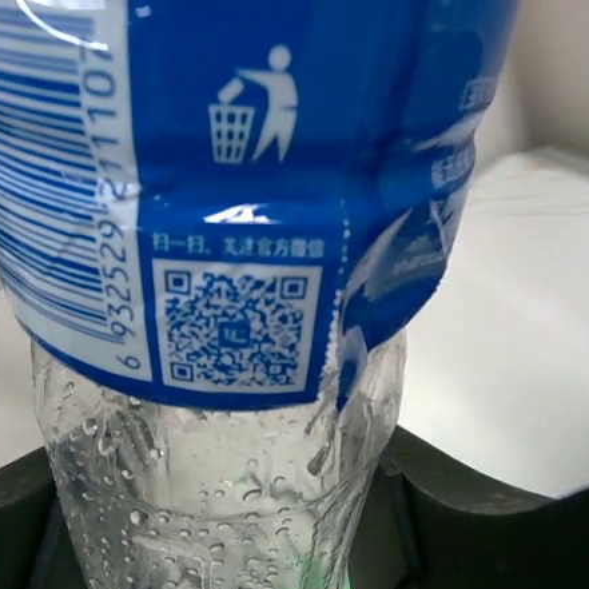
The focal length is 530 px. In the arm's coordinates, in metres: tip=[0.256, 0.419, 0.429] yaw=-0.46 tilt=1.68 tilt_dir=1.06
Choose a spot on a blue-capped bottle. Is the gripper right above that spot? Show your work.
Blue-capped bottle: at (217, 186)
Where the gripper would land: below the image
Error right in the image ~ 0.037 m
Error up in the image ~ -0.042 m (measured parallel to the ground, though from here the point appears above the landing spot)
Image right, in the arm's axes = (cos(yaw), sin(yaw)) = (cos(-0.46), sin(-0.46)) = (0.896, -0.444)
Image up, in the arm's axes = (-sin(yaw), cos(yaw)) = (0.444, 0.896)
Move = error right * image right + error up * image up = 0.037 * (0.896, -0.444) + (-0.042) * (0.444, 0.896) = (0.015, -0.054) m
Target = tip + move = (0.256, 0.419) + (0.015, -0.054) = (0.271, 0.365) m
Length of the move = sqrt(0.015**2 + (-0.054)**2) = 0.056 m
Lined up (within 0.02 m)? 0.056 >= 0.02, so no
